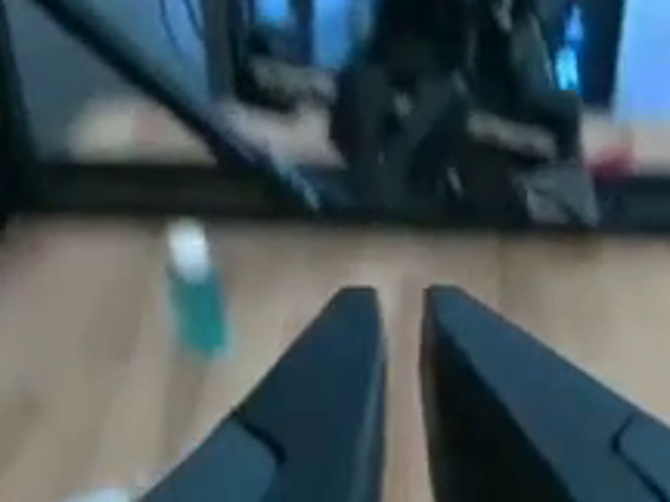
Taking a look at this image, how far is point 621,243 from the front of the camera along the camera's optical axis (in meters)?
0.732

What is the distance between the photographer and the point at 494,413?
0.080 meters

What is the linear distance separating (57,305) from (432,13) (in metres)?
0.334

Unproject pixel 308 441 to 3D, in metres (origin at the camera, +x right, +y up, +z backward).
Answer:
(-0.002, -0.013, -0.072)

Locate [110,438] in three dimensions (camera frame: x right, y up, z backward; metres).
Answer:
(-0.132, -0.109, -0.600)

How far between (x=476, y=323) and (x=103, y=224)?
0.709 m

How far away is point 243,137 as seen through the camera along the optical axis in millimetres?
734

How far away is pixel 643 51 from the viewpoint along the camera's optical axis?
108.20 inches

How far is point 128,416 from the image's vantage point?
613 millimetres

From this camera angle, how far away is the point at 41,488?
1.874 feet

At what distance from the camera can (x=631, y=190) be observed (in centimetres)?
75.7

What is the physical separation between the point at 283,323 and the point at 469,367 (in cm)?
59.2

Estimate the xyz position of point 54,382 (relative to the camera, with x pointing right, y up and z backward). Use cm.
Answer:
(-17.5, -8.1, -63.7)

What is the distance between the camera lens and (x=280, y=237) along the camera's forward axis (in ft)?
2.473

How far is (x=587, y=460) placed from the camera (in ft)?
0.230

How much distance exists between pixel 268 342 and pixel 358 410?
58.9 cm
